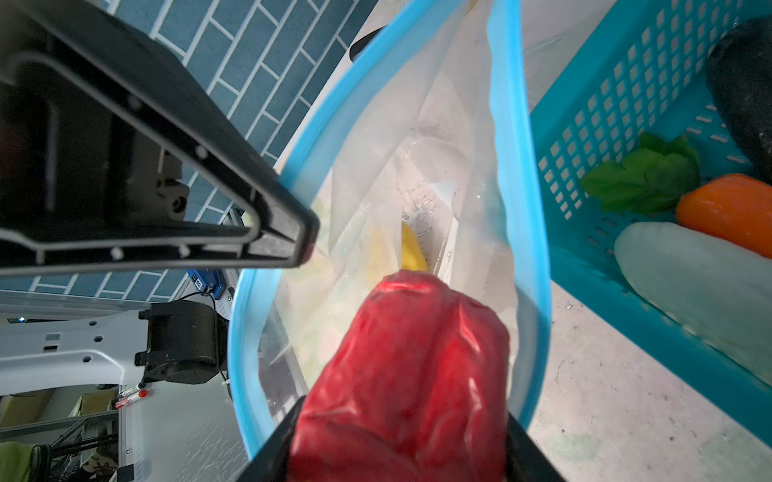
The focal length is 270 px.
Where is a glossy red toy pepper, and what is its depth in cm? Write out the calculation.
Location: (409, 366)
Opposite edges: (320, 375), (507, 377)
Apparent size = sqrt((507 - 320)^2 + (377 - 375)^2) = 187 px
Actual size: about 5.1 cm
Depth = focal length * actual size / apparent size = 270 * 5.1 / 187 = 7.4 cm
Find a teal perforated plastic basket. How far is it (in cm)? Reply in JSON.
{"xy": [605, 125], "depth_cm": 18.3}
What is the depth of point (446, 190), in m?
0.309
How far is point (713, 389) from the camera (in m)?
0.105
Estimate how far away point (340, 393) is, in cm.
7.1
